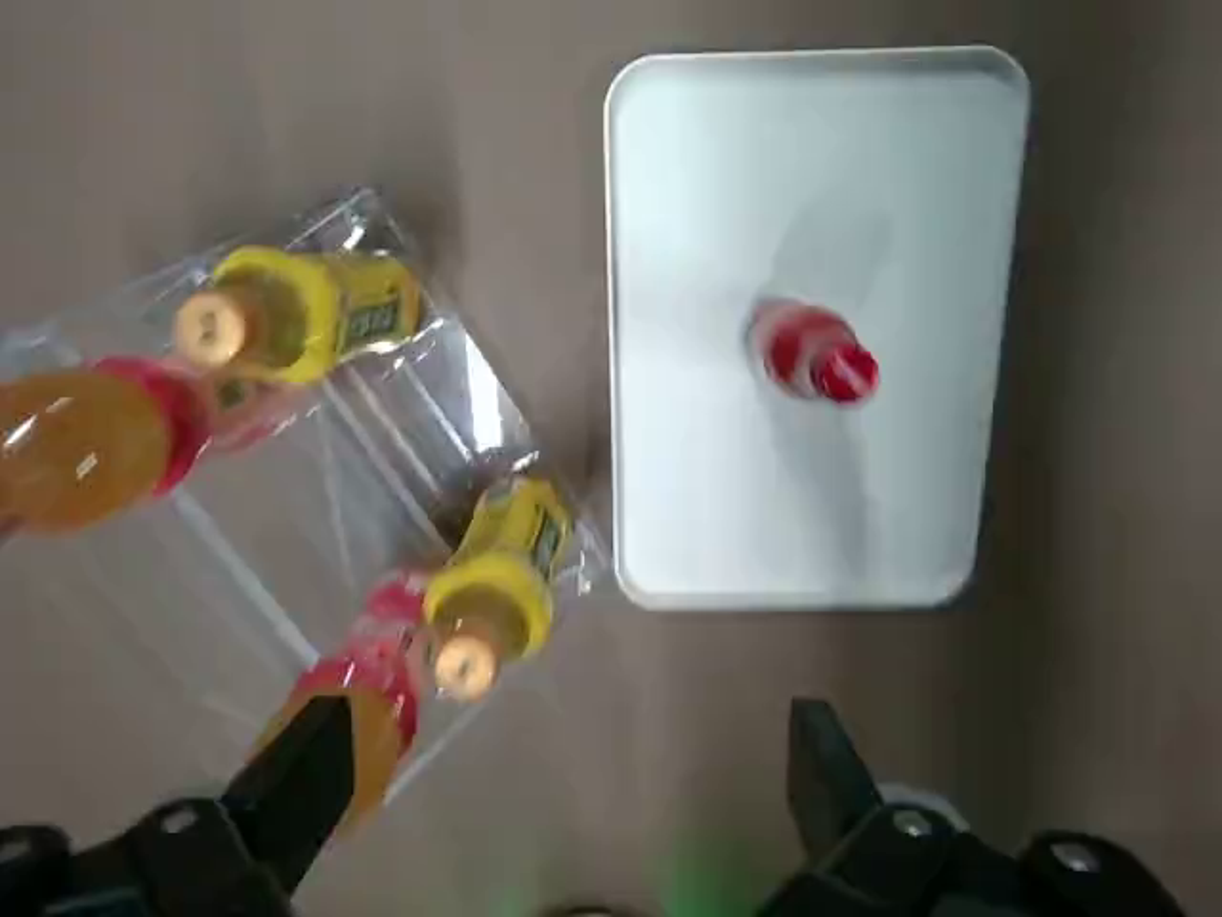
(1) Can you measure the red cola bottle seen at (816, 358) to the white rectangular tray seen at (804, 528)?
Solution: 22.4 centimeters.
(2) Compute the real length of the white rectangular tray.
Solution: 39.3 centimeters.
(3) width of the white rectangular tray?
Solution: 27.5 centimeters.
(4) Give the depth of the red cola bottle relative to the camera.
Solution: 36.5 centimeters.
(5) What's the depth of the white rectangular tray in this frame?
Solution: 56.0 centimeters.
